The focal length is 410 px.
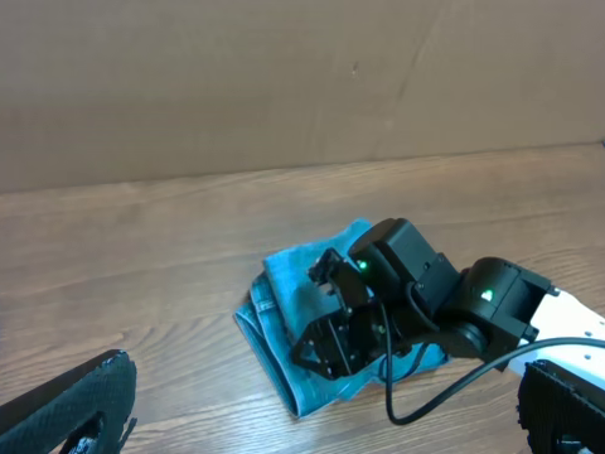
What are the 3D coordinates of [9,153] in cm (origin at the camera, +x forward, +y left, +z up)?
(59.2, 40.5, 10.2)

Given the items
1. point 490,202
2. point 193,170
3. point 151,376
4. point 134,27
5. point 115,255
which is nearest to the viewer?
point 134,27

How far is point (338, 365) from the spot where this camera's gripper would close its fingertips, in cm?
35.4

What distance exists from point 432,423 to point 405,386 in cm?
6.1

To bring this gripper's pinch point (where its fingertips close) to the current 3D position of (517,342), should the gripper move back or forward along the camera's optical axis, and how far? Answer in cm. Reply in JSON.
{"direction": "forward", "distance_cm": 20.4}

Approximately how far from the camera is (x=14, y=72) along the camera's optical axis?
1.634ft

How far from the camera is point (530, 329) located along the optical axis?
0.980 feet

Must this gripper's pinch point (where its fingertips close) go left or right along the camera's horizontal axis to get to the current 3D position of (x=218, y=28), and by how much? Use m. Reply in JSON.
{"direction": "left", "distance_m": 0.108}

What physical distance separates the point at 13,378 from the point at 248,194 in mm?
407

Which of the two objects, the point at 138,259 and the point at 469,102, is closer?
the point at 138,259

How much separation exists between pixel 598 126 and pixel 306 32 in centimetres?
79.3

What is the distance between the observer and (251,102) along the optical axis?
2.029 ft

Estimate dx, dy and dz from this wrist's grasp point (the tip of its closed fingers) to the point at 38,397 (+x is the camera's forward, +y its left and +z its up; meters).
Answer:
(-0.024, 0.050, 0.005)

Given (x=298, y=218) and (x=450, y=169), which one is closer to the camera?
(x=298, y=218)

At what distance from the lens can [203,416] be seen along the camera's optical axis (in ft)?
1.741

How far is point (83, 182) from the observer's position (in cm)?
67.1

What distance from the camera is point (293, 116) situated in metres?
0.660

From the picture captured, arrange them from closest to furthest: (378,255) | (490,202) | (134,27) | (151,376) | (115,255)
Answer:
(378,255), (134,27), (151,376), (115,255), (490,202)

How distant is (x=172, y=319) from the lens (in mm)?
589

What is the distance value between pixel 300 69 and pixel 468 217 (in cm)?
42.6

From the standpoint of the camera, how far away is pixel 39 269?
0.598m

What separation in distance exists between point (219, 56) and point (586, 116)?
0.818 m

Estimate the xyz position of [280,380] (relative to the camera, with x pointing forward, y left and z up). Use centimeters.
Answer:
(56.3, 2.9, -21.0)

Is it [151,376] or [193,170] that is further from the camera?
[193,170]

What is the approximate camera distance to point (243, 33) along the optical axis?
0.522 metres

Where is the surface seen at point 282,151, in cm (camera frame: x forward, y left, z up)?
(72.7, 3.3, 13.2)

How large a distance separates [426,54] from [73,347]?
0.652 meters
